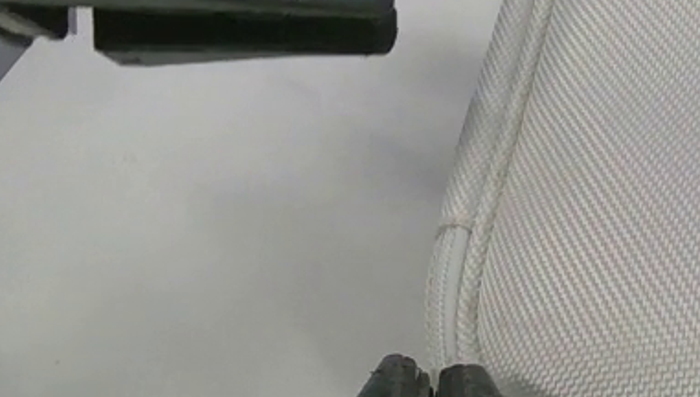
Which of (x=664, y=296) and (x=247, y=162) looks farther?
(x=247, y=162)

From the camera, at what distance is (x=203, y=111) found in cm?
44.3

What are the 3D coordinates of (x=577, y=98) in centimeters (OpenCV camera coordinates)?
(5.1, -2.2, 17.7)

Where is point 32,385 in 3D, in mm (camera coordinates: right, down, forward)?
(-156, 93, 405)

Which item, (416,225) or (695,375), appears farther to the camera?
(416,225)

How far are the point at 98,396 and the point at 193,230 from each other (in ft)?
0.288

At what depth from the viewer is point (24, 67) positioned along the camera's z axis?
61.7 centimetres

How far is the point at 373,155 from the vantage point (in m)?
0.344

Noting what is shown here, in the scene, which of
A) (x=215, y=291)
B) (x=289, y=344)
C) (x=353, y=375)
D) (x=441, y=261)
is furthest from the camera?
(x=215, y=291)

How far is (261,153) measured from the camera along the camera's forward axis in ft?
1.286

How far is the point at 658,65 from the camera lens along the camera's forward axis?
6.63 inches

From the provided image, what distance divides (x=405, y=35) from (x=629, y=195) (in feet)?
0.767

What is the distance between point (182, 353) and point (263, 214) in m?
0.071

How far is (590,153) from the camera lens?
0.543 feet

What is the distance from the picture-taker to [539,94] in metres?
0.185

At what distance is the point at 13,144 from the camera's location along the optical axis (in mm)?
562

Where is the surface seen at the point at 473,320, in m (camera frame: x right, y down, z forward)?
(0.026, 0.025, 0.161)

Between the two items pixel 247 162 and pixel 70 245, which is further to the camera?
pixel 70 245

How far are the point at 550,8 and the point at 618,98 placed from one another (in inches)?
1.52

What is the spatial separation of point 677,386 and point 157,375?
268 millimetres

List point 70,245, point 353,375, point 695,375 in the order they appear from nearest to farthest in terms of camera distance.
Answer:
point 695,375 < point 353,375 < point 70,245

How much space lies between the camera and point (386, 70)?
369mm

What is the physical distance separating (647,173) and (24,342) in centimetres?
36.6
